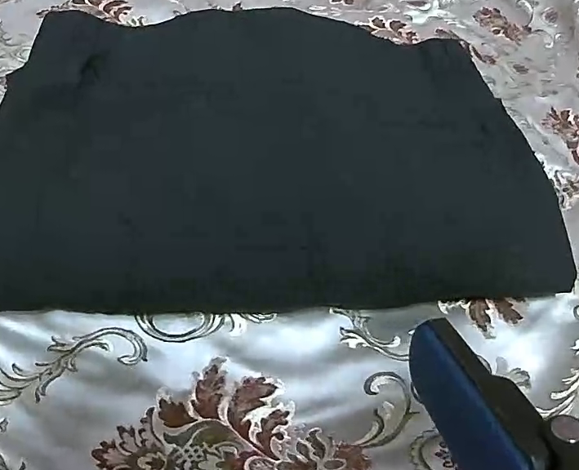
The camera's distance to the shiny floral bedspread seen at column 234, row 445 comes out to 34.9 cm.
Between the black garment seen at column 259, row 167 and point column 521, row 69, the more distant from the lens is point column 521, row 69.
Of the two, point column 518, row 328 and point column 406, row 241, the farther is point column 518, row 328.
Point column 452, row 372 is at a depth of 9.9 cm.
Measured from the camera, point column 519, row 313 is 44.6 cm away.
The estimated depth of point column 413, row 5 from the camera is 103.3 cm.
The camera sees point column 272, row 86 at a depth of 41.2 cm.
